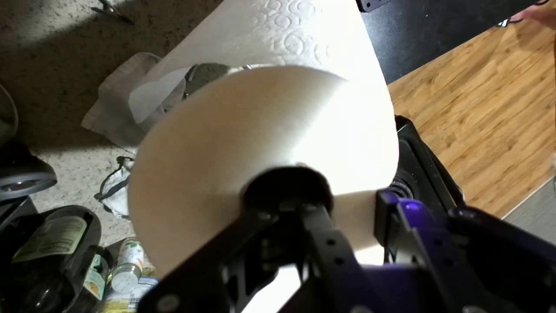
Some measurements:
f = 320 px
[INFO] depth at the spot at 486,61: 178 cm
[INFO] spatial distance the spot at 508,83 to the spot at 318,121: 223 cm
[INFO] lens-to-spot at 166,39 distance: 52 cm
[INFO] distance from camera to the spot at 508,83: 188 cm
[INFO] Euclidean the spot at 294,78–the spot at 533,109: 250 cm
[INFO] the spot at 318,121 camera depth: 13 cm
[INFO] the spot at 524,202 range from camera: 229 cm
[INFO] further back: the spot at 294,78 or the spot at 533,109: The spot at 533,109
